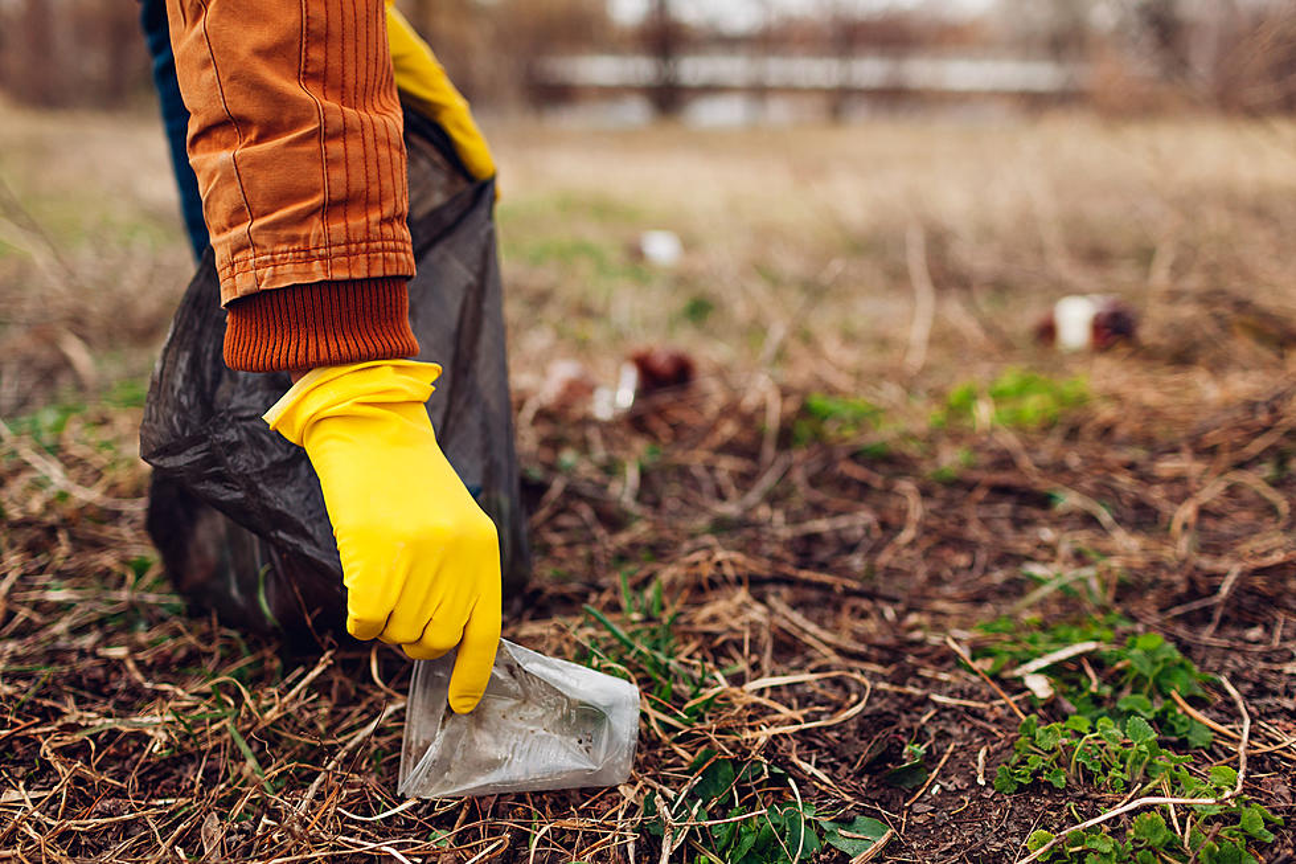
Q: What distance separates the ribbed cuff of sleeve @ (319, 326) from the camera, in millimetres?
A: 548 millimetres
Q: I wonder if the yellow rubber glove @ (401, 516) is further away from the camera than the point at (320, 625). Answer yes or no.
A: No
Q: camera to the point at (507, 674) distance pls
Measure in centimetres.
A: 61.4 centimetres
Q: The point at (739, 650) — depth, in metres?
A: 0.736 metres
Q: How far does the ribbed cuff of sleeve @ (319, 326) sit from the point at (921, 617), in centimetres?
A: 47.4 centimetres
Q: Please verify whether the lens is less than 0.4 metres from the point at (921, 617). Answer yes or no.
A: No
